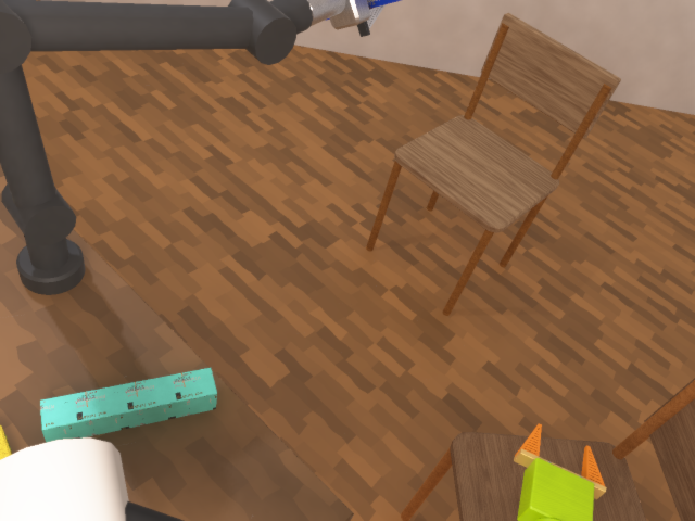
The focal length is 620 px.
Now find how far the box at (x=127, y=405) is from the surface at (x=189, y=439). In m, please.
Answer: 0.086 m
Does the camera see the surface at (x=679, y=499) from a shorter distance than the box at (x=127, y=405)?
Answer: no
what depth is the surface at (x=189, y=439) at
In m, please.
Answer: 0.757 m
